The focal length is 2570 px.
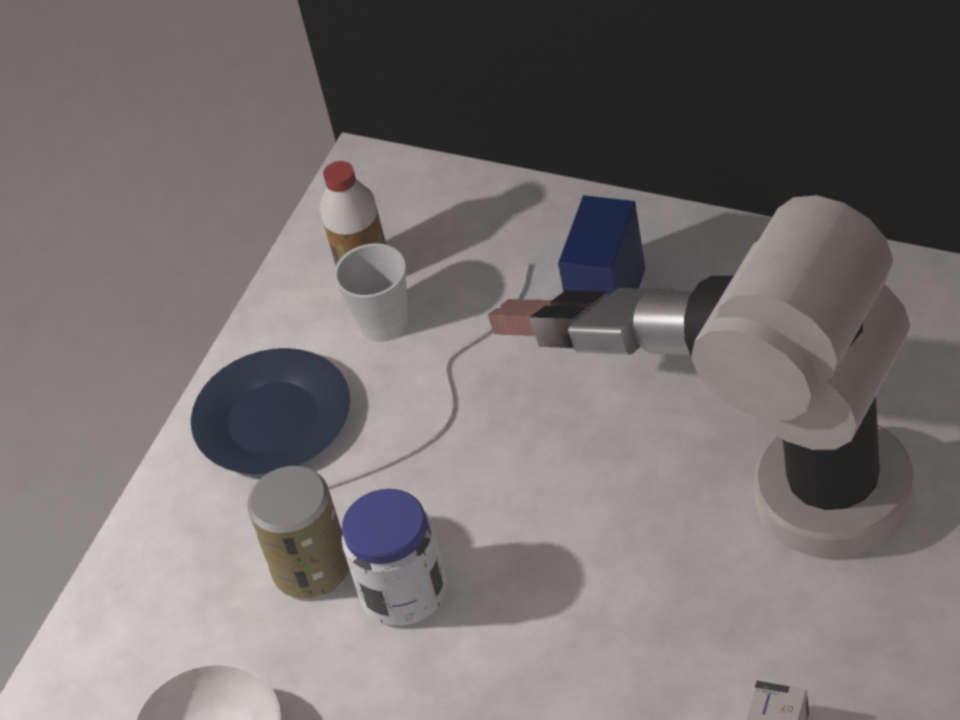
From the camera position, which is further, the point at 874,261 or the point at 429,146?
the point at 429,146

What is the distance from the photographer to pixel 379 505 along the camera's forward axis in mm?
2259

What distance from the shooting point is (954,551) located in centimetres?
226.7

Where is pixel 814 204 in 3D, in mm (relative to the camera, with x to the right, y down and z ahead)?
(275, -128, 2115)

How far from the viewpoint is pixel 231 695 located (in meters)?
2.266

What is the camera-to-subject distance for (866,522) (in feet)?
7.410

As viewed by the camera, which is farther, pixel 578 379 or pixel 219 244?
pixel 219 244

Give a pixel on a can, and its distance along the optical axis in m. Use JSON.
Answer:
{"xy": [298, 532], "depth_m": 2.261}

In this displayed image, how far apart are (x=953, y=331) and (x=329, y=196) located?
612 mm

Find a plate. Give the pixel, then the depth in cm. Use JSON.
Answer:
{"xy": [270, 410], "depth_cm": 248.9}

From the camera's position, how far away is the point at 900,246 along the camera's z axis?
2510 mm

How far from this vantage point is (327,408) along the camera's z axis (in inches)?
97.35

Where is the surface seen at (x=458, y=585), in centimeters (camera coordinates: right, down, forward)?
(-1.9, 20.4, 232.4)

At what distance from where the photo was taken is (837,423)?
2.137 metres

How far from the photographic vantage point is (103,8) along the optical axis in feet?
13.241

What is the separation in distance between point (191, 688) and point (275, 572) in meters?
0.131

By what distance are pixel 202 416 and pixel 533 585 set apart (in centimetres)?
39.0

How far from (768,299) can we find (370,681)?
1.684 ft

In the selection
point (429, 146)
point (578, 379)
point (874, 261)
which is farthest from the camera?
point (429, 146)
